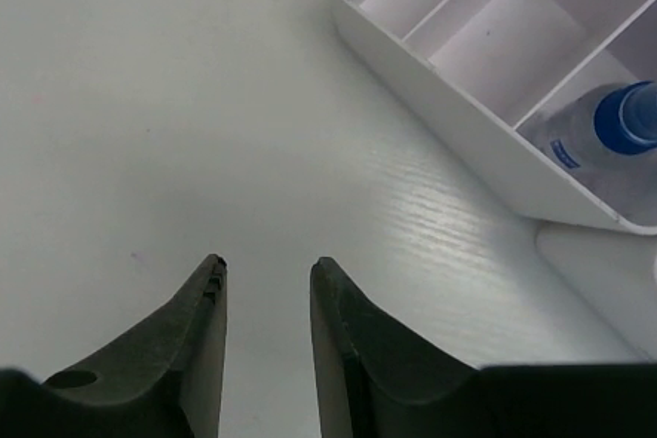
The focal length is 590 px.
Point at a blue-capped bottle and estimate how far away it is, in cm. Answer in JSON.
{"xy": [619, 123], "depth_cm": 18.8}
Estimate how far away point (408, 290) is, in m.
0.299
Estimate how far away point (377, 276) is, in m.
0.302
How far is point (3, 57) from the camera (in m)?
0.341
